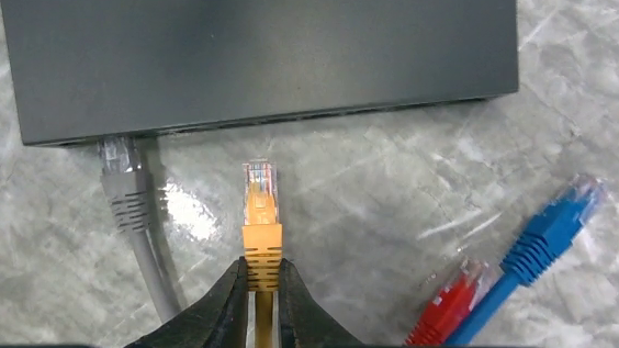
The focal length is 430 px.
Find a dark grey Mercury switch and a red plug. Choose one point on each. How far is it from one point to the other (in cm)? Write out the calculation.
Dark grey Mercury switch: at (139, 45), depth ~ 13.6 cm
Red plug: at (457, 300), depth ~ 14.8 cm
Gap in the image plane ~ 13.4 cm
Depth gap = 14.8 - 13.6 = 1.2 cm
Total distance = sqrt(gap in the image plane**2 + depth gap**2) = sqrt(13.4**2 + 1.2**2) = 13.5 cm
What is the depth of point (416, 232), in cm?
16.0
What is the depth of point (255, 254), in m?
0.140
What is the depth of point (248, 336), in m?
0.170
